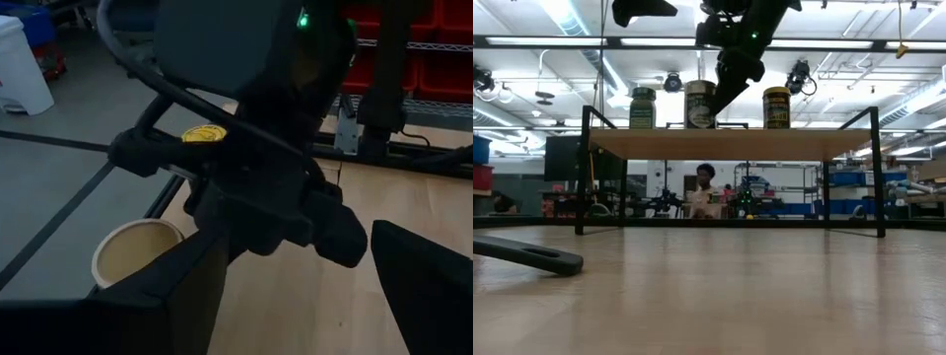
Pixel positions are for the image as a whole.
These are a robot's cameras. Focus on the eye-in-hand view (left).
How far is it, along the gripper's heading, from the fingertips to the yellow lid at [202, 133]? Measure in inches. Approximately 8.8 in.
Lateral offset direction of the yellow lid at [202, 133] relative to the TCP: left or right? For the yellow lid at [202, 133], it's left.
